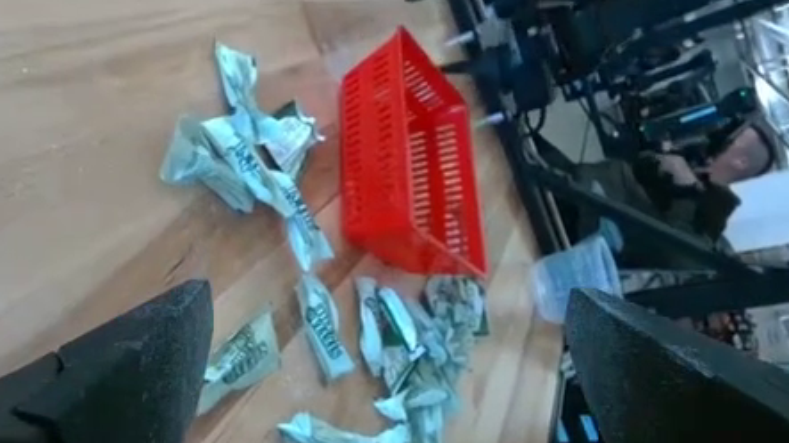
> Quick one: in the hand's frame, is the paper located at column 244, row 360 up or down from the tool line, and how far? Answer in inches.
Down by 3.8 inches.
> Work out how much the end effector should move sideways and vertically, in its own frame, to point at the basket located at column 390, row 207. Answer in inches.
Right by 0.6 inches, then down by 2.2 inches.
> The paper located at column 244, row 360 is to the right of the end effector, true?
No.
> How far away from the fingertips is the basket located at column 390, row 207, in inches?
Around 9.1 inches.
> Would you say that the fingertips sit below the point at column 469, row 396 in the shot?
No.
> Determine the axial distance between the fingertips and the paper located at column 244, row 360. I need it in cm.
Around 13.0 centimeters.
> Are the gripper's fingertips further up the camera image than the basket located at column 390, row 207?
No.
